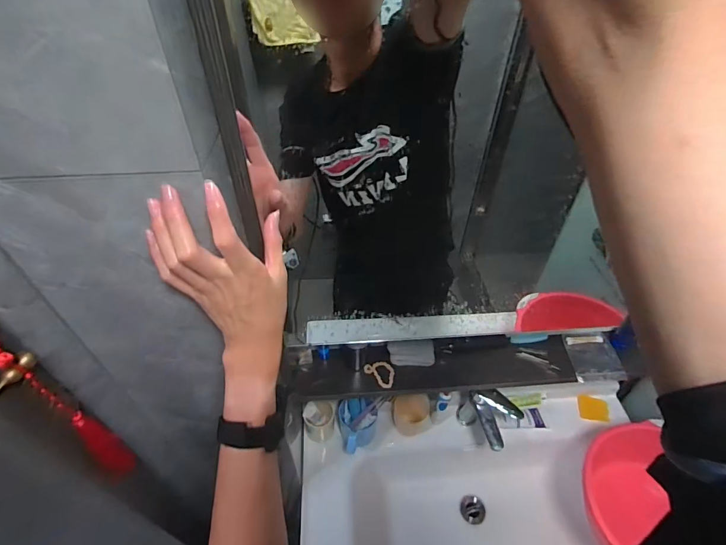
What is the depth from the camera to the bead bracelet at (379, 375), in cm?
73.5
